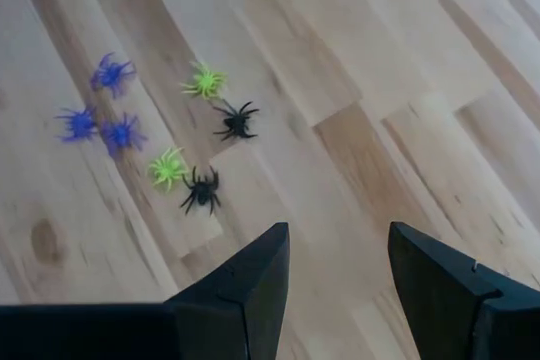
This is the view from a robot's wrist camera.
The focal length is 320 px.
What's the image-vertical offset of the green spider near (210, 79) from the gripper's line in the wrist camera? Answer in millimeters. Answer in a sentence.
According to the wrist camera, the green spider near (210, 79) sits relative to the claw's center line at 41 mm up.
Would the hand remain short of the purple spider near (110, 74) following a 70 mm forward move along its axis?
Yes
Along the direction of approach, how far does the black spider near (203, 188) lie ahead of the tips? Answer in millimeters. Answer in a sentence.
Along the gripper's pointing direction, the black spider near (203, 188) lies ahead of the fingertips by 112 mm.
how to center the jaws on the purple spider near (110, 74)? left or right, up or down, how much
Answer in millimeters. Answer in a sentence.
The in-plane displacement between the gripper axis and the purple spider near (110, 74) amounts to 164 mm left and 45 mm up.
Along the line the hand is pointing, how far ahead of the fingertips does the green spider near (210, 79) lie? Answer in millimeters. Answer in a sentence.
The forward distance from the fingertips along the gripper's pointing direction to the green spider near (210, 79) is 152 mm.
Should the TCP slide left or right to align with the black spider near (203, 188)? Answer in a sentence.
The side of the gripper that the black spider near (203, 188) is on is the left.
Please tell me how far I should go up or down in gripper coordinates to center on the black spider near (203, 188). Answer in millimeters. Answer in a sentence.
The up/down move of the end effector in its own frame that lines it up with the black spider near (203, 188) is 29 mm down.
